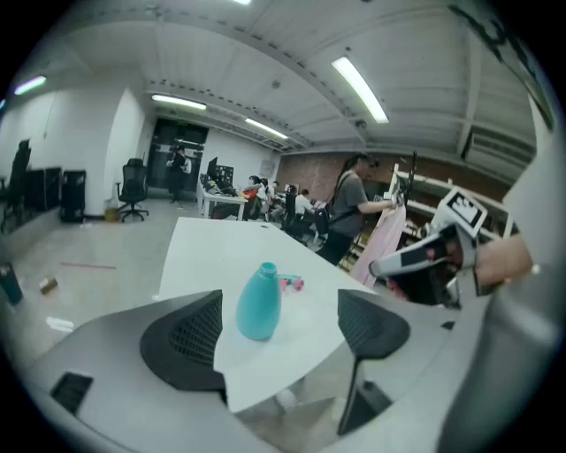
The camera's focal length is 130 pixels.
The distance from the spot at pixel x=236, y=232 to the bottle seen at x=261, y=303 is 54.1 centimeters.
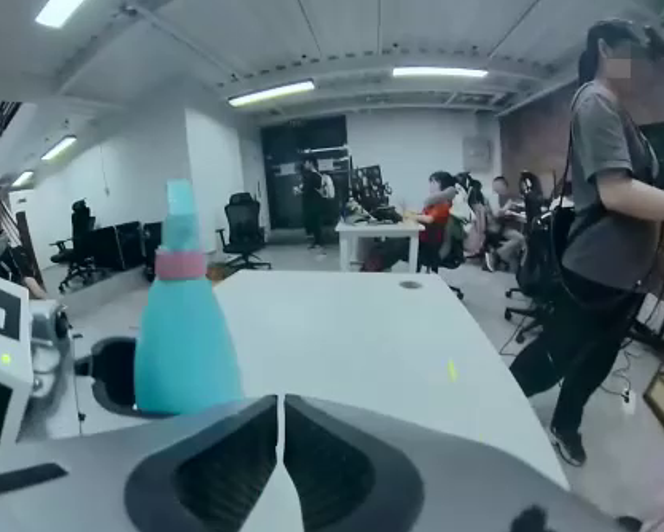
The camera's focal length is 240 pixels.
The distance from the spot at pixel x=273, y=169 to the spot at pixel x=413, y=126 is 311.1 centimeters.
